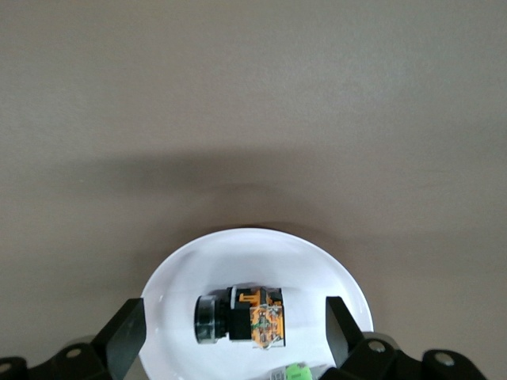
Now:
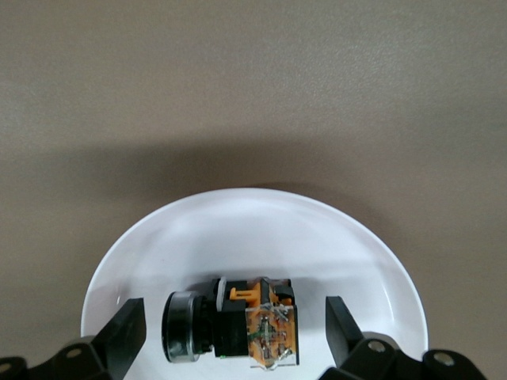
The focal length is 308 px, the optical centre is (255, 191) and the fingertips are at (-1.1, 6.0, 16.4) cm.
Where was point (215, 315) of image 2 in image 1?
[230, 311]
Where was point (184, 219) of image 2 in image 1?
[208, 246]
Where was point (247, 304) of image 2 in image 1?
[251, 304]
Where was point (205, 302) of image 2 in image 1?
[223, 302]
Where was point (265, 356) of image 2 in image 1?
[263, 340]
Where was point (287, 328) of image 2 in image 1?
[278, 321]
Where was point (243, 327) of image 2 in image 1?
[248, 320]
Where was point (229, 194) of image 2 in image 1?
[240, 231]
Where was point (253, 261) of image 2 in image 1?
[255, 275]
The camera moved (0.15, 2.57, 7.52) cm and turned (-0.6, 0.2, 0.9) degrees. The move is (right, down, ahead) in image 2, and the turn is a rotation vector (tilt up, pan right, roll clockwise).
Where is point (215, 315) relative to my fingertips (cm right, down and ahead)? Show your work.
Match in image 1: (230, 311)
Lens distortion: small
Without the rotation = (230, 311) rotated by (0.6, -0.2, -0.9) degrees = (231, 308)
Disparity in x = 231 - 215 = 16 px
Pixels from centre = 231 - 255 = -24 px
Depth = (focal length · move right - pixels from centre · move ahead) / disparity = (308 · 0.15 - (-24) · 7.52) / 16 = (46.2 - (-180.48)) / 16 = 226.68 / 16 = 14.2 cm
Right of the camera = (x - centre x) · depth / focal length = (215 - 255) · 14.2 / 308 = -1.8 cm
Down from the camera = (y - centre y) · depth / focal length = (315 - 191) · 14.2 / 308 = 5.7 cm
From the fingertips = (right, down, depth) - fingertips = (-1.8, 5.7, 14.2) - (-1.1, 6.0, 16.4) = (-0.7, -0.3, -2.2) cm
Would the fingertips close on that exact spot? yes
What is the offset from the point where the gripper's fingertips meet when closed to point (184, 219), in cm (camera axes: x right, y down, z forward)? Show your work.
Match in image 1: (208, 246)
Lens distortion: small
Without the rotation = (208, 246) rotated by (0.6, -0.2, -0.9) degrees = (208, 243)
Disparity in x = 208 - 184 = 24 px
Pixels from centre = 208 - 255 = -47 px
Depth = (focal length · move right - pixels from centre · move ahead) / disparity = (308 · 0.15 - (-47) · 7.52) / 24 = (46.2 - (-353.44)) / 24 = 399.64 / 24 = 16.7 cm
Right of the camera = (x - centre x) · depth / focal length = (184 - 255) · 16.7 / 308 = -3.8 cm
Down from the camera = (y - centre y) · depth / focal length = (219 - 191) · 16.7 / 308 = 1.5 cm
From the fingertips = (right, down, depth) - fingertips = (-3.8, 1.5, 16.7) - (-1.1, 6.0, 16.4) = (-2.7, -4.5, 0.3) cm
Would the fingertips close on that exact spot? no
